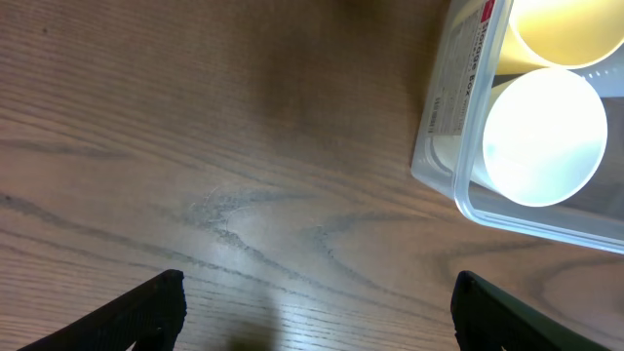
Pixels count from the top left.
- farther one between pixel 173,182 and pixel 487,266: pixel 487,266
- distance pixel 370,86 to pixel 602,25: 6 in
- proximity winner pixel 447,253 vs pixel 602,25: pixel 602,25
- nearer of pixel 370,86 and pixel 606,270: pixel 370,86
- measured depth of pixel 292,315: 11 in
